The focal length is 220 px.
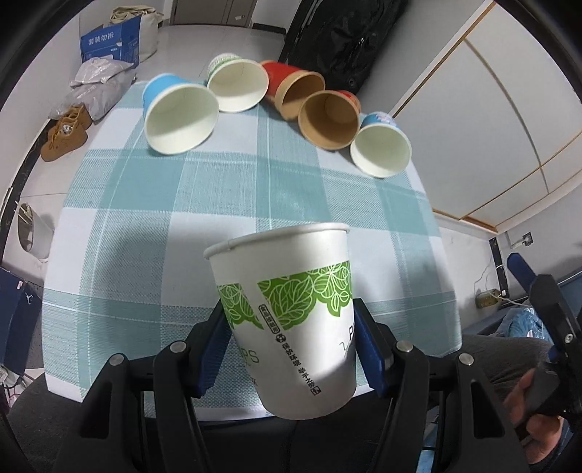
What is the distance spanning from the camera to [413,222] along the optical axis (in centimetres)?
25.2

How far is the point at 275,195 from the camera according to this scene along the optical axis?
7.90 inches

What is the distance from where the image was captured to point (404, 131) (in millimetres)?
436

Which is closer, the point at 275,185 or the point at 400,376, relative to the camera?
the point at 400,376

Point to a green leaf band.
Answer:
(291, 309)

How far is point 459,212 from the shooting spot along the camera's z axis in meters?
0.840

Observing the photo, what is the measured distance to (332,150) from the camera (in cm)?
25.5

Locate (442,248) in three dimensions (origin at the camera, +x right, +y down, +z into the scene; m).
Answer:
(0.208, 0.000, 0.256)

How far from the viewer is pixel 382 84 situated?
390 mm

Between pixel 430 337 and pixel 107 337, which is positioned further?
pixel 430 337

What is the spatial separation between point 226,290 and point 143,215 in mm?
126

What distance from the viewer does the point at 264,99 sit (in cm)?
26.0

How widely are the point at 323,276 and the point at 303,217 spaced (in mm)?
129

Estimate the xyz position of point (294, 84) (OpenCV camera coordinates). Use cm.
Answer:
(0.4, -20.6, 22.7)

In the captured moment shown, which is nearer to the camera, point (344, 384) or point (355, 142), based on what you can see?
point (344, 384)

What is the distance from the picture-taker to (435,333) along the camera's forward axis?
0.201 metres

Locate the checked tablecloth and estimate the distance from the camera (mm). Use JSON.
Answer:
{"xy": [254, 189], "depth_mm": 196}

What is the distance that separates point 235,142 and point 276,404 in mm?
227

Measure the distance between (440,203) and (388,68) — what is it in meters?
0.609
